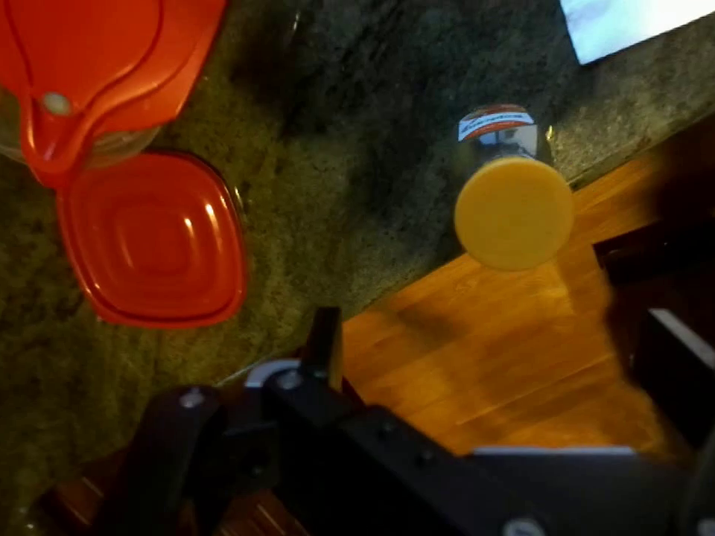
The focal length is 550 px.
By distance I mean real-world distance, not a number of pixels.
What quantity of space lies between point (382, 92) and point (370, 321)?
1.205 m

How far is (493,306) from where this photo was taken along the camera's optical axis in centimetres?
152.1

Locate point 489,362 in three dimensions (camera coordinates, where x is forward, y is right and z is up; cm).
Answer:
(158.2, 38.8, -27.6)

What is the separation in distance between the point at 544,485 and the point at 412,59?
371mm

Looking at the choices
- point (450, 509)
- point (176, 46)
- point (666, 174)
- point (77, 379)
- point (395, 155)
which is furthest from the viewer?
point (666, 174)

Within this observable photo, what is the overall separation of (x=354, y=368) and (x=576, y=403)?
0.662 metres

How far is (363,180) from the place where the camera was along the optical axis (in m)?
0.445

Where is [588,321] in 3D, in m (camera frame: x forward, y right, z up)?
(1.481, 0.639, -0.149)

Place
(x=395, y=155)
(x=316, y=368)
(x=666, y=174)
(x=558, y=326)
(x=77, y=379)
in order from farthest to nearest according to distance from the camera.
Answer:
(x=558, y=326), (x=666, y=174), (x=77, y=379), (x=395, y=155), (x=316, y=368)

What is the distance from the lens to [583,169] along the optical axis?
40.7 centimetres

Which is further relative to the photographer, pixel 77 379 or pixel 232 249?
pixel 77 379

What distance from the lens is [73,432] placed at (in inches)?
23.82

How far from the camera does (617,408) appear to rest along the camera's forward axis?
5.067 feet

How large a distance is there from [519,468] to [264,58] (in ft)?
1.309

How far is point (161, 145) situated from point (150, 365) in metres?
0.224

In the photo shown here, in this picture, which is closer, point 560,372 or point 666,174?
point 666,174

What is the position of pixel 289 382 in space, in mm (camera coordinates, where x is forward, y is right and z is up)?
(115, -14, -24)

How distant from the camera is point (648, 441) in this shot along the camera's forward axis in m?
1.562

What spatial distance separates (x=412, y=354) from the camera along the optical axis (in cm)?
161.6

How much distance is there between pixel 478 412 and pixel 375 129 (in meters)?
1.387

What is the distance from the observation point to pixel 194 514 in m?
0.086

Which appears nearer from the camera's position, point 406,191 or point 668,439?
point 406,191

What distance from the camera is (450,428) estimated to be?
169.0 cm
